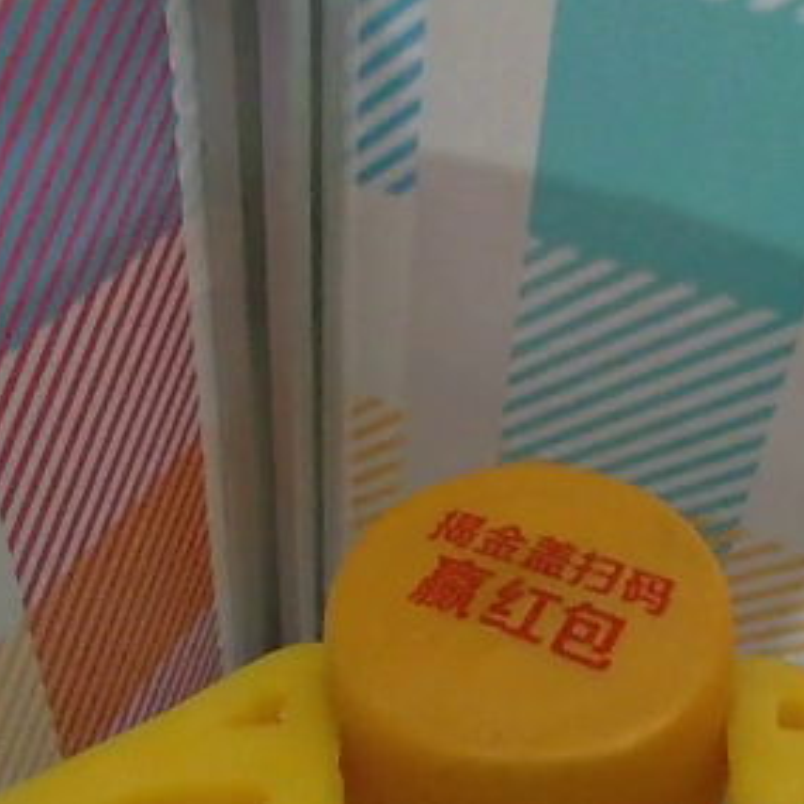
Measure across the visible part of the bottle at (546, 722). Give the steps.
True size ≈ 2.6 cm
Edges: (337, 722), (726, 722)
Size in pixels = 726 − 337 = 389 px
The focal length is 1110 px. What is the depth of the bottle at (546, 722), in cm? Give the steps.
Distance from the camera = focal length × true size ÷ size in pixels = 1110 × 2.6 ÷ 389 = 7.4 cm
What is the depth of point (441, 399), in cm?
39.4
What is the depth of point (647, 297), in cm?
33.9
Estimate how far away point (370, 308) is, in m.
0.384
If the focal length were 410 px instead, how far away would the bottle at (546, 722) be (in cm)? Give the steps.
Distance from the camera = focal length × true size ÷ size in pixels = 410 × 2.6 ÷ 389 = 2.7 cm
